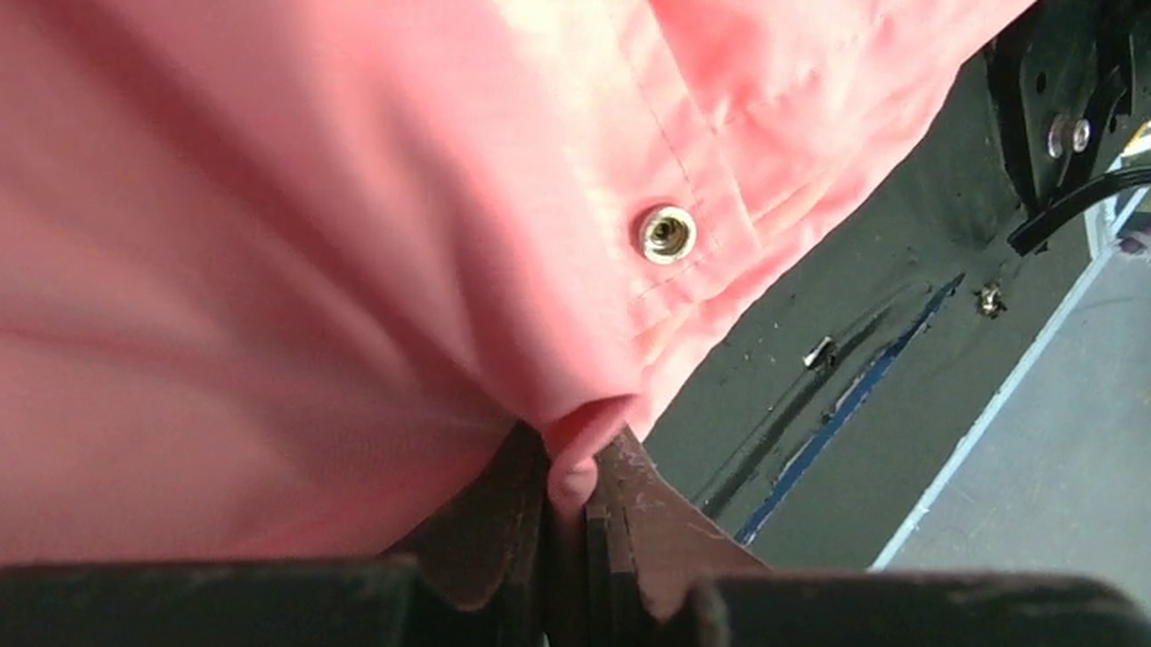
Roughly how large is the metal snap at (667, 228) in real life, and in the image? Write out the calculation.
Physical span: about 1.0 cm
Edge pixels: (667, 205), (667, 262)
Span in the image = 262 - 205 = 57 px
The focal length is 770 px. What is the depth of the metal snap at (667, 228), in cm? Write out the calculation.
Distance = focal length * physical span / span in the image = 770 * 1.0 / 57 = 13.5 cm
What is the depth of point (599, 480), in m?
0.105
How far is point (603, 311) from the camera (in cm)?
12.7
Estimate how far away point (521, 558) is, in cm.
7.8
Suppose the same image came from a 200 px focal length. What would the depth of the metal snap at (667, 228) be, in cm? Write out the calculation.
Distance = focal length * physical span / span in the image = 200 * 1.0 / 57 = 3.5 cm
